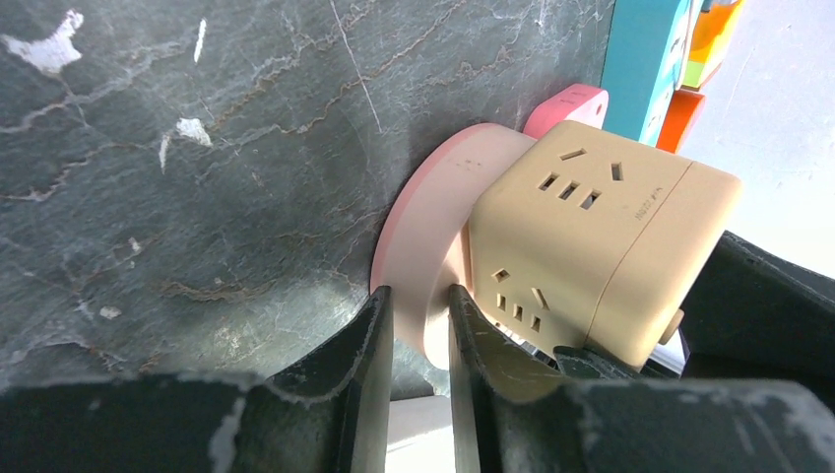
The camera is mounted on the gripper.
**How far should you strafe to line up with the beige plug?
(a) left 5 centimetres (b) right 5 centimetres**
b

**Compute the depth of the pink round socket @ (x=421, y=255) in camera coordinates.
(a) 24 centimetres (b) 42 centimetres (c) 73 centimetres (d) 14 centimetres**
d

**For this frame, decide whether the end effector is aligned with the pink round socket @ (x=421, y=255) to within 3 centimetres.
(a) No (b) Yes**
b

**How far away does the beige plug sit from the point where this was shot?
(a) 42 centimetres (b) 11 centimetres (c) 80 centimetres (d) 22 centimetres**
b

